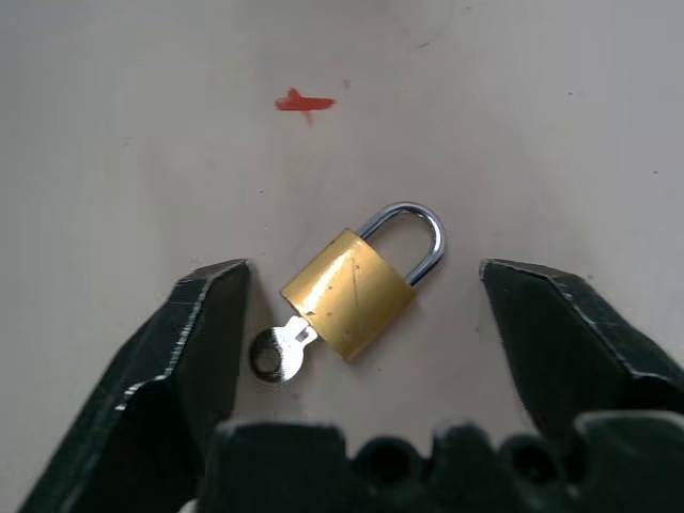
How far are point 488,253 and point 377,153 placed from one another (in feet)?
0.129

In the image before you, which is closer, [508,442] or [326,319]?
[508,442]

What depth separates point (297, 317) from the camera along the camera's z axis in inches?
4.00

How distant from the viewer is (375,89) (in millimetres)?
121

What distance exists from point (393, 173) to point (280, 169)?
1.20 inches

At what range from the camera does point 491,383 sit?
0.321 ft

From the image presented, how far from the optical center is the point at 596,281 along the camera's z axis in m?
0.104

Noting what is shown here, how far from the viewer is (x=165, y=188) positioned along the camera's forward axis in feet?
0.372

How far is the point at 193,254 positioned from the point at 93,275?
2.6cm

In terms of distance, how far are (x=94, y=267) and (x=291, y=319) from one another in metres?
0.052

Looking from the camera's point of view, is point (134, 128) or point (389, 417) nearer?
point (389, 417)

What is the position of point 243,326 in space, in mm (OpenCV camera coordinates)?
(-22, 16, 96)

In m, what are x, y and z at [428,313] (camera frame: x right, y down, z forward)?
(0.021, 0.014, 0.103)

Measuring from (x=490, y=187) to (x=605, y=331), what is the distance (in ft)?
0.180

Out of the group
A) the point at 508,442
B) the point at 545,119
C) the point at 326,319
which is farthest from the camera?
the point at 545,119

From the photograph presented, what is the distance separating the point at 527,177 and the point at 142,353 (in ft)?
0.326

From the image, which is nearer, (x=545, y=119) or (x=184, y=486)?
(x=184, y=486)

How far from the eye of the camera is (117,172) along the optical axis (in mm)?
115

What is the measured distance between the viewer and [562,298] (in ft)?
0.235

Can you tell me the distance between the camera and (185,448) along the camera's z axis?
6.4cm

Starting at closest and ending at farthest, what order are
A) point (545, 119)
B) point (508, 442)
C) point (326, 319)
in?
point (508, 442), point (326, 319), point (545, 119)

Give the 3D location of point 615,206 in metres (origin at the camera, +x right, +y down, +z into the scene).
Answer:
(0.071, -0.013, 0.109)

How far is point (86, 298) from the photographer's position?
10.5 centimetres
